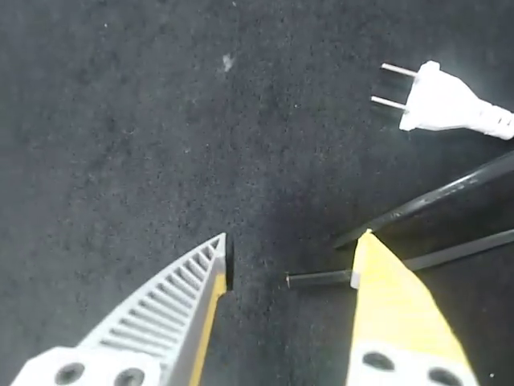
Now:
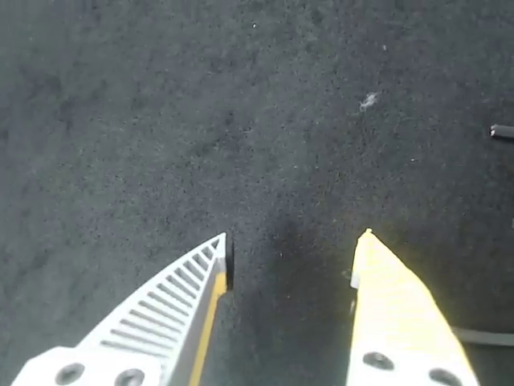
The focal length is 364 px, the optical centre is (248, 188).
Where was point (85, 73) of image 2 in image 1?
out of view
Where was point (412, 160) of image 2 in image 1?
[295, 107]
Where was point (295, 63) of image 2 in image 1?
[155, 49]
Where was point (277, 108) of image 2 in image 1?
[153, 100]
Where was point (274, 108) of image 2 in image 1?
[150, 101]
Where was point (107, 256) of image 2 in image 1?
[44, 294]
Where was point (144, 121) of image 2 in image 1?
[34, 154]
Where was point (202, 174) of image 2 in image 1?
[104, 187]
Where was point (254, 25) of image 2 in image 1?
[105, 24]
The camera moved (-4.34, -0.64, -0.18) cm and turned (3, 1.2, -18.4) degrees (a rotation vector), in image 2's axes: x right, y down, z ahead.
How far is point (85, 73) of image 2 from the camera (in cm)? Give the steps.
In image 1: out of view, so can't triangulate
Depth ≈ 16.9 cm
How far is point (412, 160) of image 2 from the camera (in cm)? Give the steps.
In image 1: (295, 107)
Lens distortion: small
Without the rotation = (295, 107) rotated by (-3, -1.2, 18.4) degrees = (307, 144)
Parallax in x = 307 − 412 = -105 px
Pixels from centre = 307 − 248 = 59 px
Depth = (focal length × move right − pixels from centre × move ahead) / parallax = (364 × (-4.34) − 59 × (-0.18)) / (-105) = (-1579.76 − (-10.62)) / (-105) = -1569.14 / (-105) = 14.9 cm
